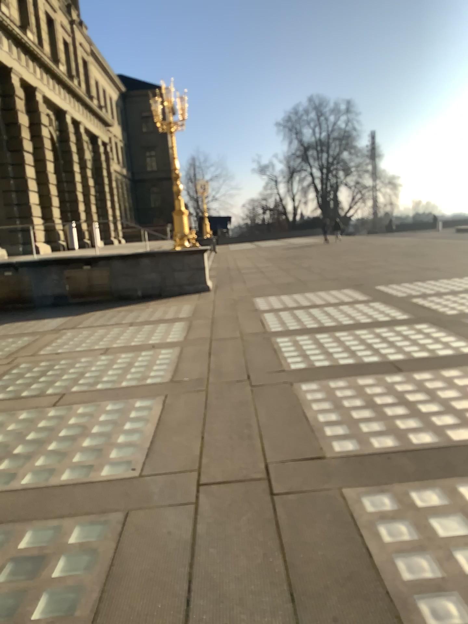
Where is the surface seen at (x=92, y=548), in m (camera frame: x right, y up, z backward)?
(-0.71, -1.24, -2.59)

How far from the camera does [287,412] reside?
13.9 ft

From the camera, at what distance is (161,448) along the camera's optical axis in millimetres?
3736

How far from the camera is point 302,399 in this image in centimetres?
445

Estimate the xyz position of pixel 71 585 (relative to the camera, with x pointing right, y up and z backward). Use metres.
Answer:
(-0.74, -1.28, -2.33)

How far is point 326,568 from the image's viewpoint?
2.29 m

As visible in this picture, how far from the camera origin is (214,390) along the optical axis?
4.95 meters

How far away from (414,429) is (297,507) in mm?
1281

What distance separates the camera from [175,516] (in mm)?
2797

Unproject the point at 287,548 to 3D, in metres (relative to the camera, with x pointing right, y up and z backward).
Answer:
(0.26, -1.17, -2.45)

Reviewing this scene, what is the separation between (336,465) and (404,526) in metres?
0.73

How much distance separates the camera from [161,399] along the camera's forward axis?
15.8ft

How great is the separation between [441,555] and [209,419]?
224 centimetres

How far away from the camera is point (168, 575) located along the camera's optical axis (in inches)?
92.2

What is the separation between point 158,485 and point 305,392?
1859mm

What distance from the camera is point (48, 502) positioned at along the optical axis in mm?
3051
